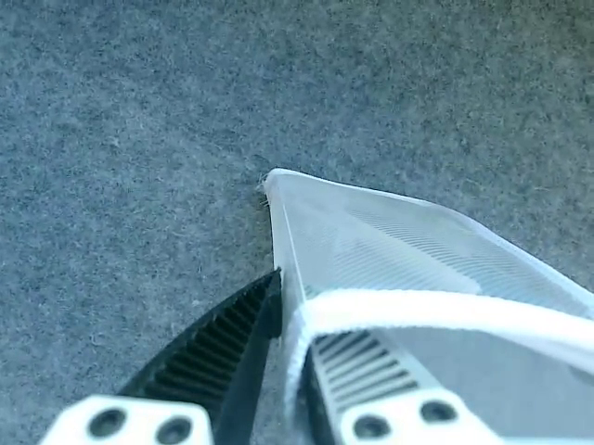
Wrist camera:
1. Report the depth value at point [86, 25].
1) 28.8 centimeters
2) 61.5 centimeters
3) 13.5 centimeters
1
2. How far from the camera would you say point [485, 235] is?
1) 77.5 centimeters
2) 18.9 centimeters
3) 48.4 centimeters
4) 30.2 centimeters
4
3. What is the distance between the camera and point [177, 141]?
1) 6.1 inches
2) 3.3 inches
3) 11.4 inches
3
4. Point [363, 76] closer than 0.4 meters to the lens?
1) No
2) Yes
2
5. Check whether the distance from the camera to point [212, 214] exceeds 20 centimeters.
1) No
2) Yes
2
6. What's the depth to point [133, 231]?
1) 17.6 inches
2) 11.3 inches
2
